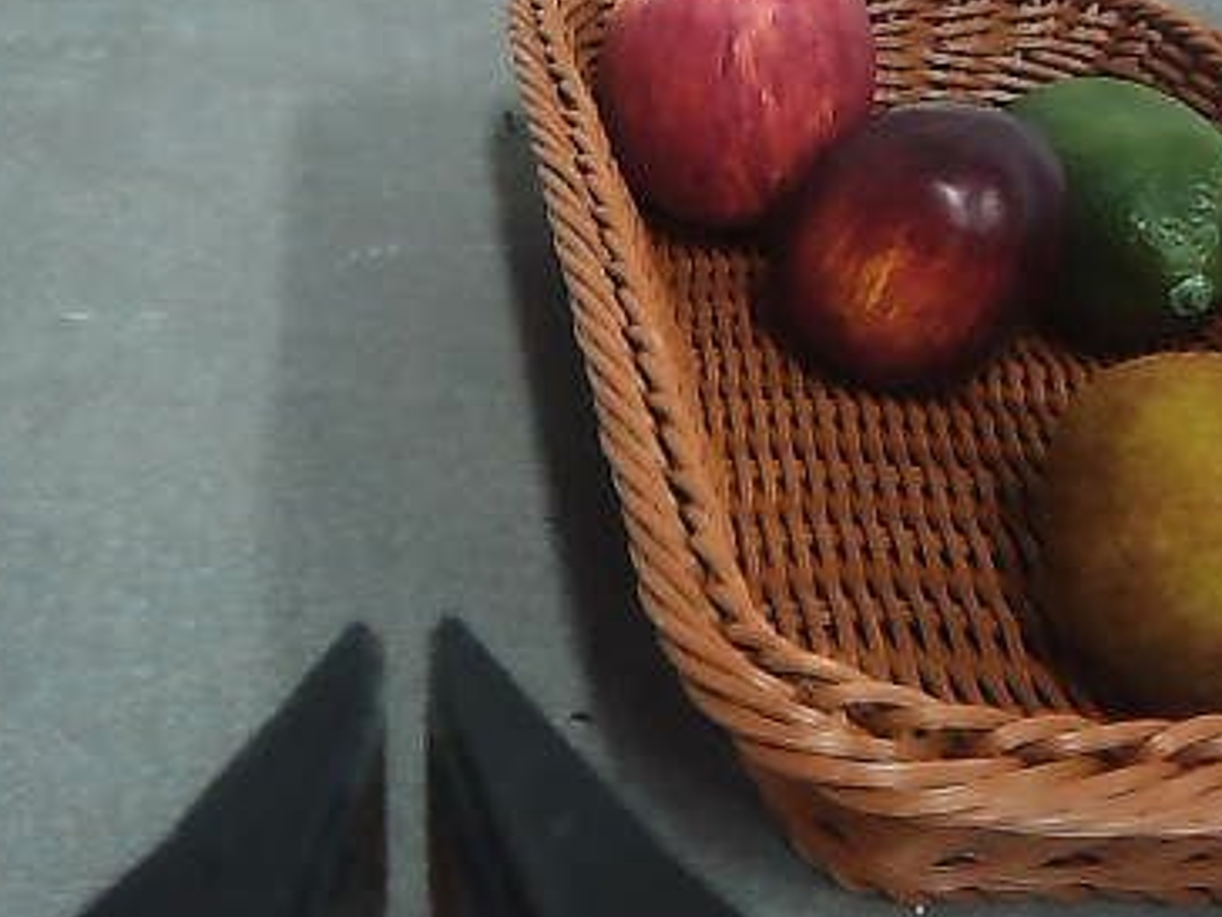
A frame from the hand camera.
Which of the dark red fruit at (x=911, y=240) and the basket is at the greater distance from the camera?
=> dark red fruit
check: width of the dark red fruit at (x=911, y=240) < 5 cm?
=> no
How far is the small green fruit at (x=1139, y=203) from where the picture was taken in centimeters?
=> 34.3
Judging from the image, how far is the small green fruit at (x=1139, y=203) from the red apple at (x=736, y=82) in centimeters?
=> 9.3
Quick check: how far is the basket at (x=723, y=599) from the dark red fruit at (x=911, y=240) in centimeters?
=> 13.8
